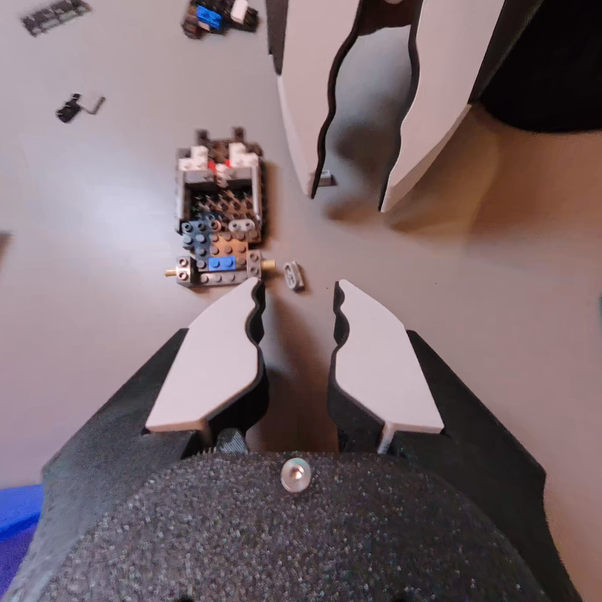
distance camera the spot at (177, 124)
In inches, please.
Its depth is about 7.1 in.
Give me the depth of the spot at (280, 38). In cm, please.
It's 10.2 cm away.
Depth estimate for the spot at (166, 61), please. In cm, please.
That's 19.1 cm.
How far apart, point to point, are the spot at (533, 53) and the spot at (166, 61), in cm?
Somewhere around 25.2 cm.
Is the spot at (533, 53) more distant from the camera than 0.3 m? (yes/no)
No.
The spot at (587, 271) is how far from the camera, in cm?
It's 15.1 cm away.
